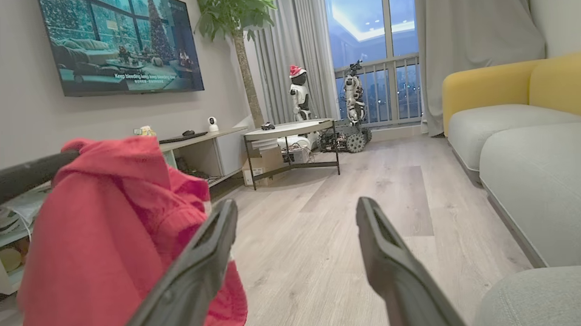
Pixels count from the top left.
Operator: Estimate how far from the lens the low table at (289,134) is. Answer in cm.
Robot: approx. 228.3 cm
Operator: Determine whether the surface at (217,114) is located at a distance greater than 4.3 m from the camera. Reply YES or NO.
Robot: NO
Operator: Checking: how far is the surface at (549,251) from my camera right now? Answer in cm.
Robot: approx. 78.8 cm
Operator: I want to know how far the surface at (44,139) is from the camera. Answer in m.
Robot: approx. 1.559 m
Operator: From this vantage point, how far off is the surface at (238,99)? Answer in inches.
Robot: approx. 131.5 in
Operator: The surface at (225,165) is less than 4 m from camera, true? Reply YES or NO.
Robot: YES
